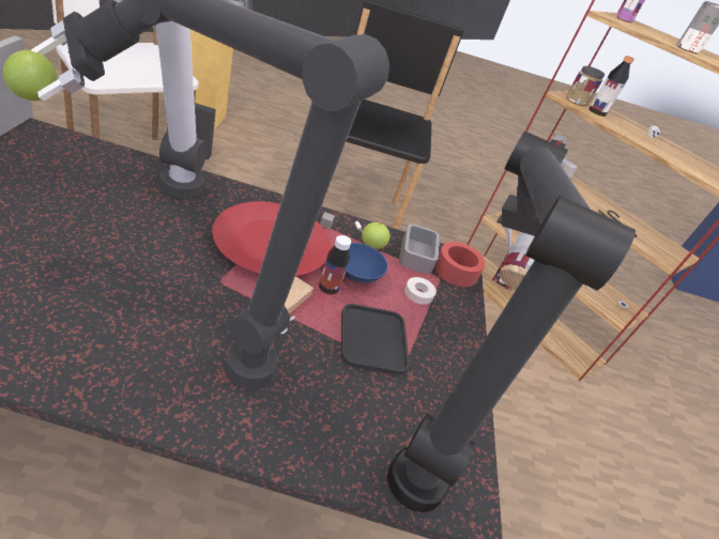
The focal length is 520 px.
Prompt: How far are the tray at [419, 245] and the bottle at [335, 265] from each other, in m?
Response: 0.34 m

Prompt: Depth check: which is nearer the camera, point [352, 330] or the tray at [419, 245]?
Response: point [352, 330]

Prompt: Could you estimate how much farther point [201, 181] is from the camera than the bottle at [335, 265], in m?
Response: 0.18 m

